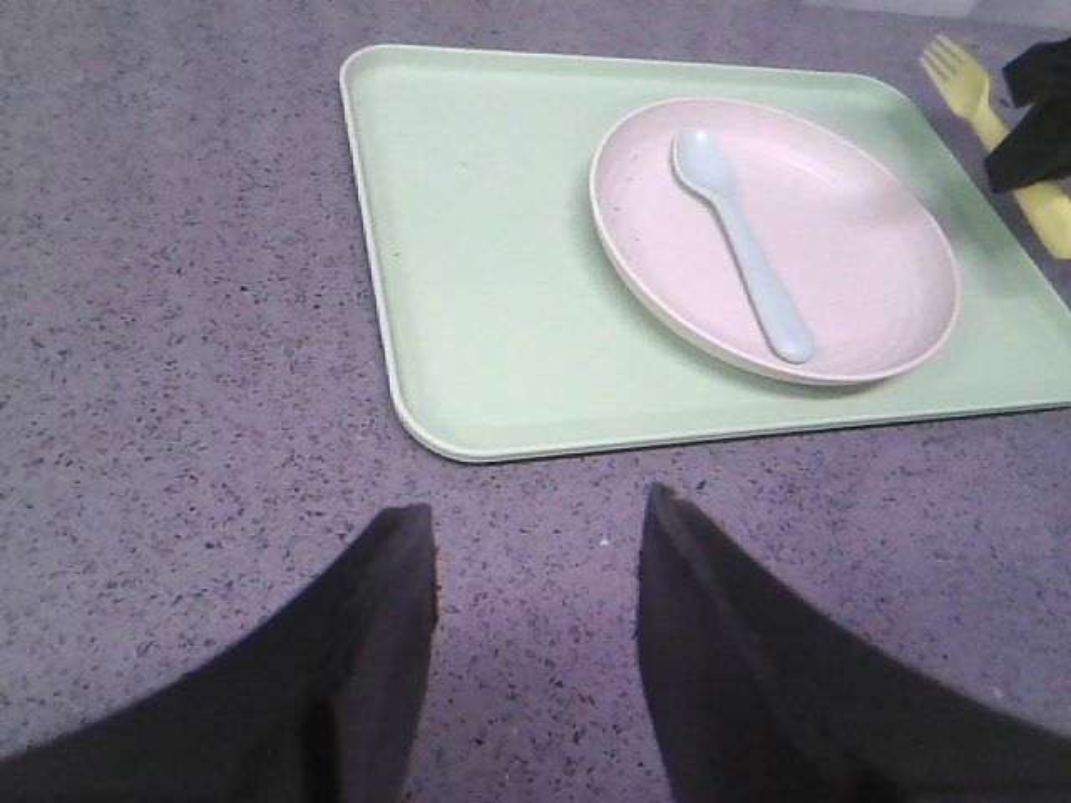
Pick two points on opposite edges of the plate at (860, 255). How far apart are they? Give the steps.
True size ~ 19.3 cm
Edges: (596, 155), (949, 332)
Size in pixels = sqrt((949 - 596)**2 + (332 - 155)**2) = 395 px
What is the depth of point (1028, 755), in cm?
6.0
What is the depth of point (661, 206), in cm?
44.2
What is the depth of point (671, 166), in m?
0.461
